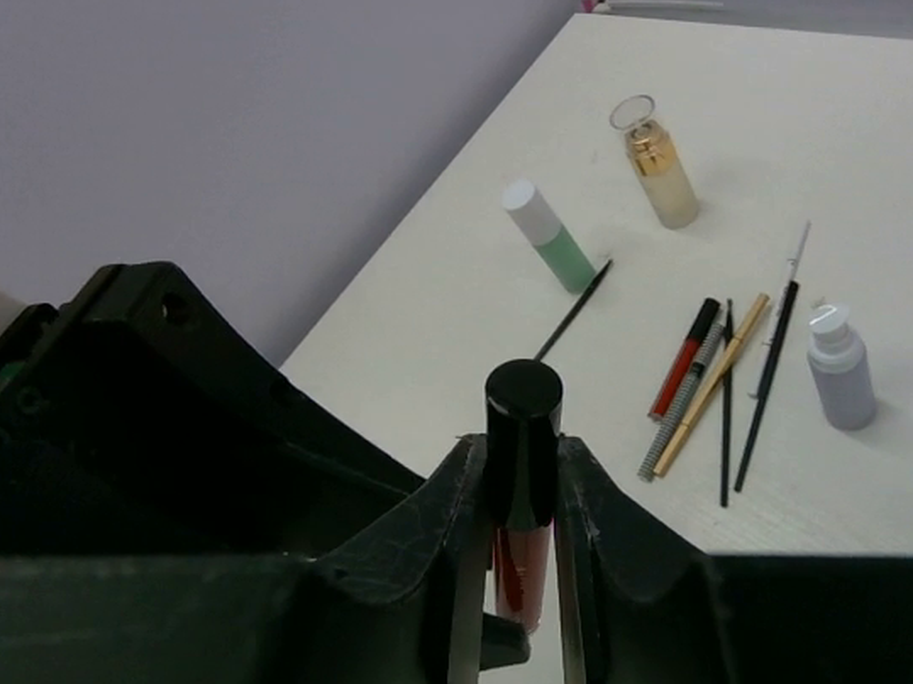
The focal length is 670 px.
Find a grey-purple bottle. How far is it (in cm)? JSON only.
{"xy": [841, 376], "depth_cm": 36.9}
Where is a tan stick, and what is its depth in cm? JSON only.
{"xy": [717, 380], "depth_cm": 47.2}
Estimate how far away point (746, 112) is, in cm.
59.9
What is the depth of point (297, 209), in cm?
72.6
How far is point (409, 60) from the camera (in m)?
0.739
